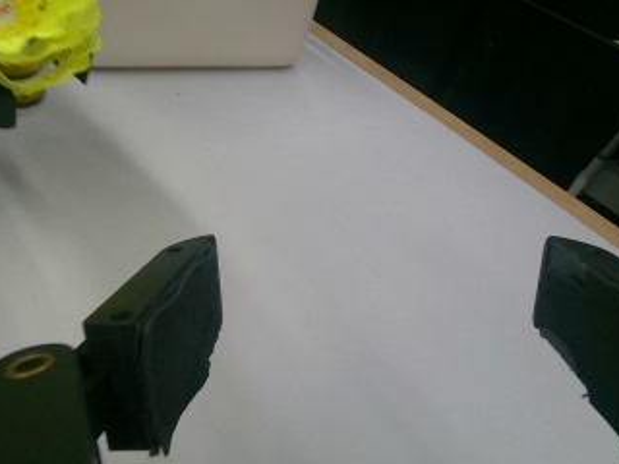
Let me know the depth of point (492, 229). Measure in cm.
33.2
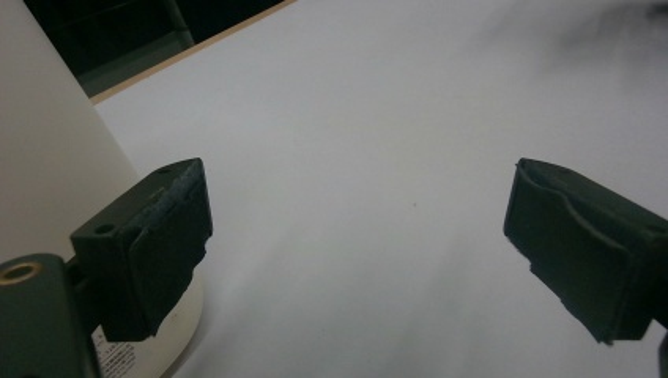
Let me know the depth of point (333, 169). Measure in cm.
21.7
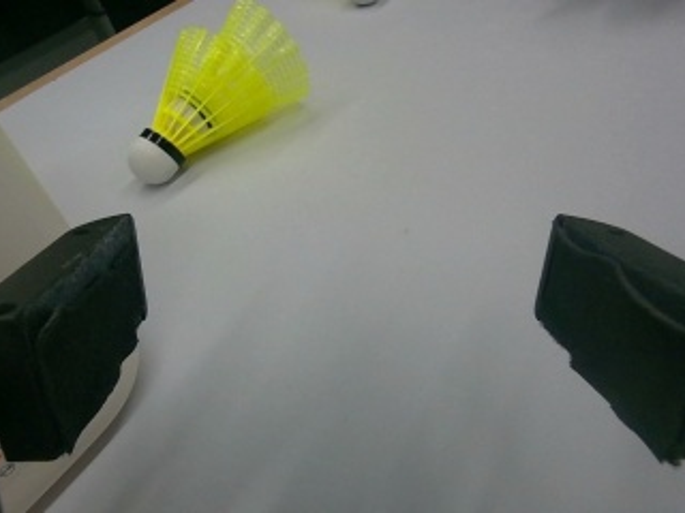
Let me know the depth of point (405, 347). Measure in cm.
15.6
